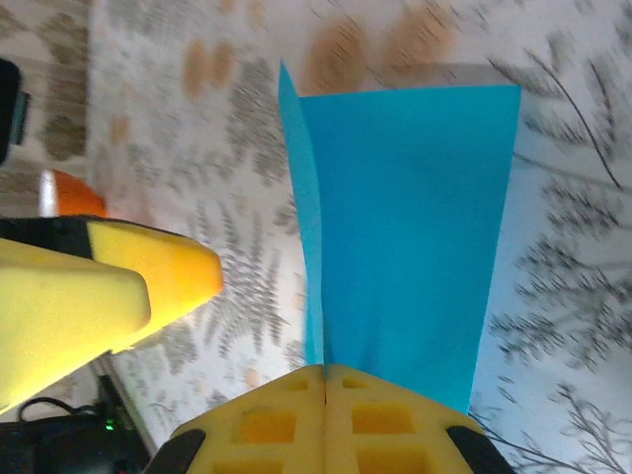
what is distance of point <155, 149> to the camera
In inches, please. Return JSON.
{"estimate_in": 13.2}
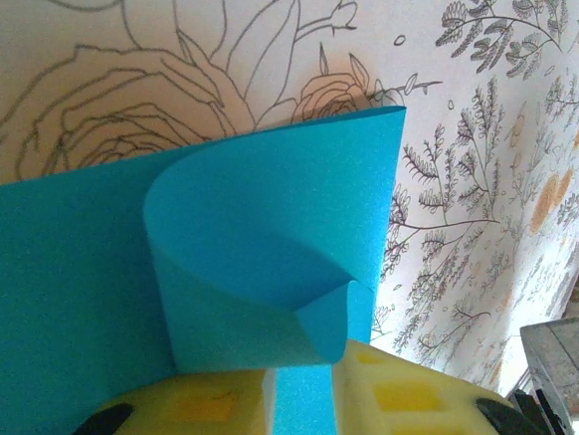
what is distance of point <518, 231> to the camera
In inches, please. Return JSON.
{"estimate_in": 8.7}
